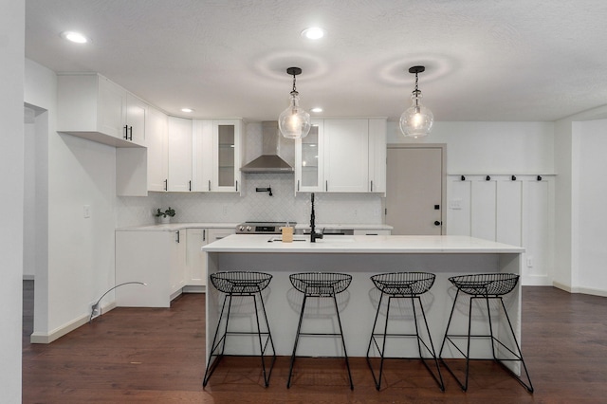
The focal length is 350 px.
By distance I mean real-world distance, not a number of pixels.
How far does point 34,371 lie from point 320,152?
372 cm

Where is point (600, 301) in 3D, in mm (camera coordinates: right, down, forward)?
(3739, 1246, 4367)

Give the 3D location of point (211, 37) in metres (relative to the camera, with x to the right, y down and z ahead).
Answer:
(-0.65, -1.17, 2.47)

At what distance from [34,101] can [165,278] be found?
2175mm

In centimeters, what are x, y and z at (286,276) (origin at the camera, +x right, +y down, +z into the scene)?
(-13, 59, 276)

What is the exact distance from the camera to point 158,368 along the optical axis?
260 centimetres

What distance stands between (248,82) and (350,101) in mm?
1261

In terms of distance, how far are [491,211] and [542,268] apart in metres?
1.12

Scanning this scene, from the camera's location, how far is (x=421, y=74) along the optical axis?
3184mm

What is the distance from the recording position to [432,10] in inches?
83.3

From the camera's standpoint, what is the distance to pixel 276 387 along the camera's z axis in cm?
234

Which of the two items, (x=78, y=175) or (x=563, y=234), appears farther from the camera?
(x=563, y=234)

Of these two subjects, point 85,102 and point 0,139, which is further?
point 85,102

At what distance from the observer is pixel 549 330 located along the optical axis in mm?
3355

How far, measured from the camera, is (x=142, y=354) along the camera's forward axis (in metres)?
2.83

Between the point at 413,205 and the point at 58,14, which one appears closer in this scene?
the point at 58,14

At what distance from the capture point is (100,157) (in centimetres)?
384

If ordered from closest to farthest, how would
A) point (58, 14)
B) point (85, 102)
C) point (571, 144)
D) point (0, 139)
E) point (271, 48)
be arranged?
point (0, 139) → point (58, 14) → point (271, 48) → point (85, 102) → point (571, 144)

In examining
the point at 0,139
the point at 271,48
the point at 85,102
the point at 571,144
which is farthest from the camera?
the point at 571,144

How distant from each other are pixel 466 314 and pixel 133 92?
3902 millimetres

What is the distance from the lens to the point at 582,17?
2143mm

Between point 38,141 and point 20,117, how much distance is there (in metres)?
2.41

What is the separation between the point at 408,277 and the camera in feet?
8.93
